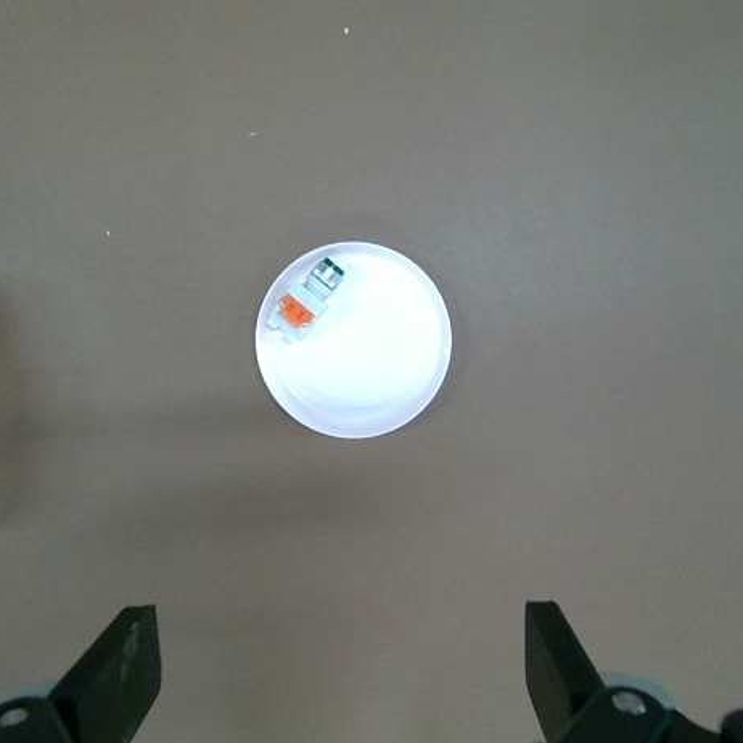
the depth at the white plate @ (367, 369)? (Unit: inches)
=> It's about 23.8in away.
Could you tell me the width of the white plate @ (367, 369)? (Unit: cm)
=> Best guess: 18.4cm.
